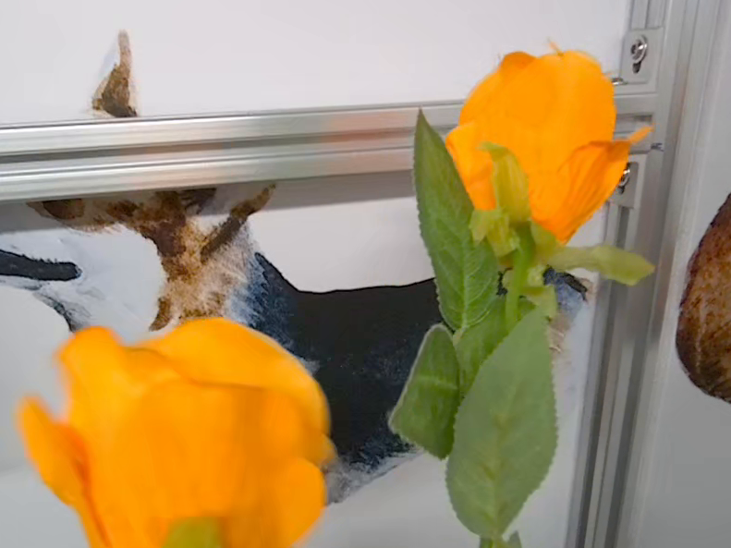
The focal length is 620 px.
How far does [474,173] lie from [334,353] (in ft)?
0.720

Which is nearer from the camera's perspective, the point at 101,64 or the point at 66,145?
the point at 66,145

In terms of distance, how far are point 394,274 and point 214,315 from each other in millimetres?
111

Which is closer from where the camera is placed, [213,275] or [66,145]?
[66,145]

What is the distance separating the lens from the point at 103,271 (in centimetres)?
34.0

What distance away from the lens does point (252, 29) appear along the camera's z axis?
1.088ft

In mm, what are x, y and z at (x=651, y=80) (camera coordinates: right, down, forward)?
(156, -95, 361)

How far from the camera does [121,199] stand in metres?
0.334

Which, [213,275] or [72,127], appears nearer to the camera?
[72,127]

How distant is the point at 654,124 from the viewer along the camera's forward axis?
366mm

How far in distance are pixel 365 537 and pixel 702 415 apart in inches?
9.25

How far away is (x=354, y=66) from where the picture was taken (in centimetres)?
34.8

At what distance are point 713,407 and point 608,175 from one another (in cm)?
22.9

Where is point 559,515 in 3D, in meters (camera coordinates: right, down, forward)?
(0.149, 0.176, 0.461)

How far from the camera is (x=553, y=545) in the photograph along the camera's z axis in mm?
468

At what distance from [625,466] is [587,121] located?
30.2 centimetres

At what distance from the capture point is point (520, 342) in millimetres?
166

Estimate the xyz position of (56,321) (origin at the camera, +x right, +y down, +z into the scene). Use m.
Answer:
(-0.171, 0.026, 0.339)

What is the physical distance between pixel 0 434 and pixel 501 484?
1.012 ft

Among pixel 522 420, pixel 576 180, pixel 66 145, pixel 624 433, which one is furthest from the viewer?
pixel 624 433

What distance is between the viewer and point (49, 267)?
332mm

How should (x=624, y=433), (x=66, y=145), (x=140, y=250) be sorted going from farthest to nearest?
1. (x=624, y=433)
2. (x=140, y=250)
3. (x=66, y=145)

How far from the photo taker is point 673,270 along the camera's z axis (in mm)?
386
